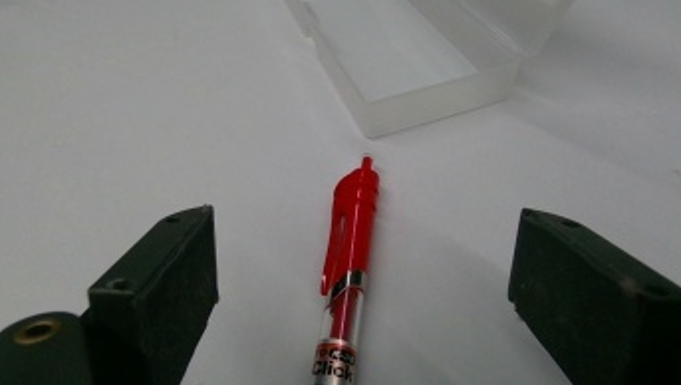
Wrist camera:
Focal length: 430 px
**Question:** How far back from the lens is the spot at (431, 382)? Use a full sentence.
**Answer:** The spot at (431, 382) appears at a camera distance of 12.3 cm.

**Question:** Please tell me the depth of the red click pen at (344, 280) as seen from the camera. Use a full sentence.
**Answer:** Measured from the camera, the red click pen at (344, 280) is 13.3 cm away.

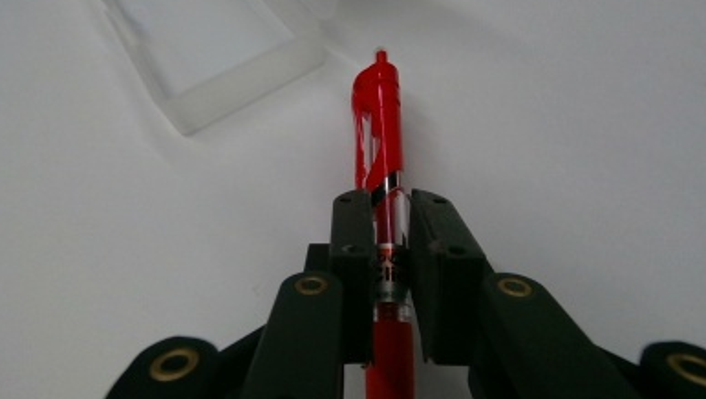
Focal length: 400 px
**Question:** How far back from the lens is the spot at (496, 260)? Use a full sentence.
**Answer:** The spot at (496, 260) appears at a camera distance of 12.6 cm.

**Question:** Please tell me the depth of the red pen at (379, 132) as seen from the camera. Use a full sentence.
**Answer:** Measured from the camera, the red pen at (379, 132) is 10.8 cm away.

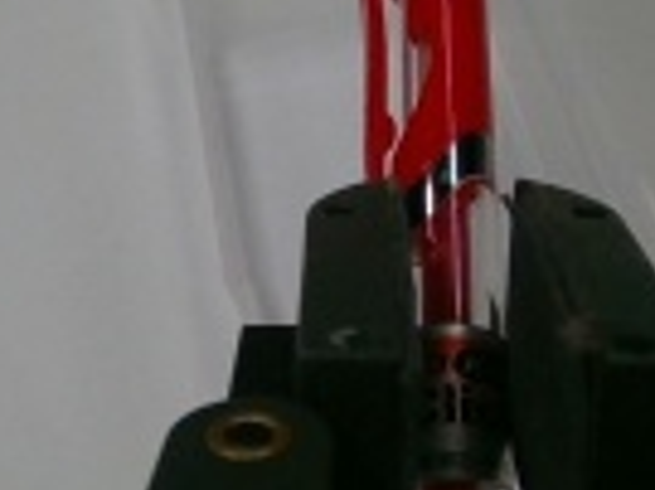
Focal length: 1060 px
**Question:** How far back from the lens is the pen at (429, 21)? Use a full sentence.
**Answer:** The pen at (429, 21) appears at a camera distance of 10.5 cm.

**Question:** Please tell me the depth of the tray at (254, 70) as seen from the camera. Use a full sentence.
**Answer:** Measured from the camera, the tray at (254, 70) is 24.3 cm away.

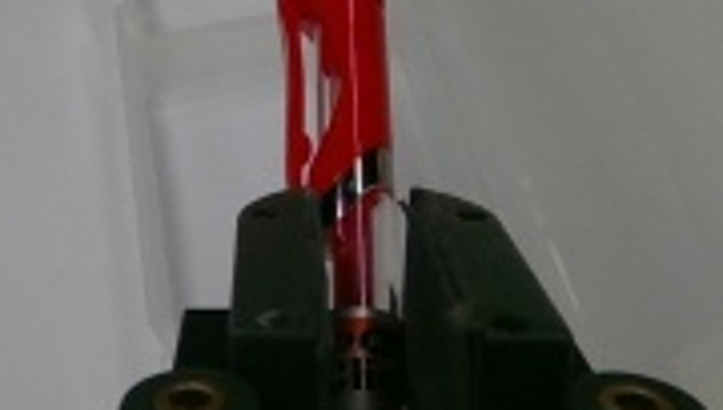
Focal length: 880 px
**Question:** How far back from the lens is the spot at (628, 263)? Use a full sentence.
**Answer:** The spot at (628, 263) appears at a camera distance of 19.7 cm.

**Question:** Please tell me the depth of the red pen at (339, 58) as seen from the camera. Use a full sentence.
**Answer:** Measured from the camera, the red pen at (339, 58) is 10.7 cm away.

